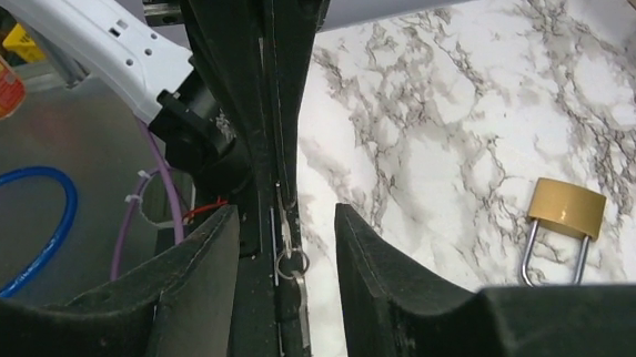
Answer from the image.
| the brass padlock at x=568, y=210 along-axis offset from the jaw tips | 12.7 centimeters. |
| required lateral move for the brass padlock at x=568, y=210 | Right. |
